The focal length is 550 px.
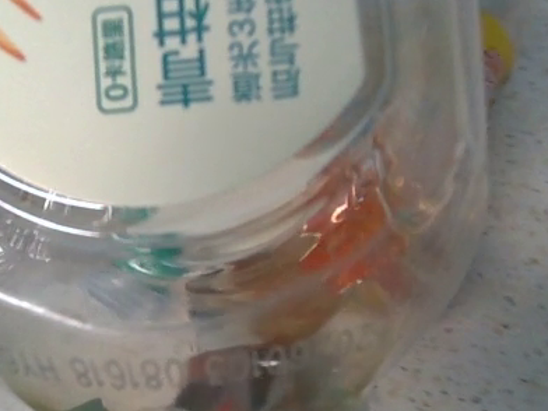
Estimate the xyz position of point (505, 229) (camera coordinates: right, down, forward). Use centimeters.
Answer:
(9.7, 1.1, 24.2)

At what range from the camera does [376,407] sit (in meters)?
0.222

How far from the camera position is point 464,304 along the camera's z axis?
0.231 metres

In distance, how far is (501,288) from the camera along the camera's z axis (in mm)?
231

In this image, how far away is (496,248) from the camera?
0.786 ft

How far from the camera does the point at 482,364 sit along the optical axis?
8.61 inches

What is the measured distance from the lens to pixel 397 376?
22.5 cm

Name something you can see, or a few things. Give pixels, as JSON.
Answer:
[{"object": "white-labelled clear bottle", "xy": [179, 118]}]

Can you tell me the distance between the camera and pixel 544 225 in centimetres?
23.8

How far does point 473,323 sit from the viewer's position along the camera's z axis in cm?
22.7
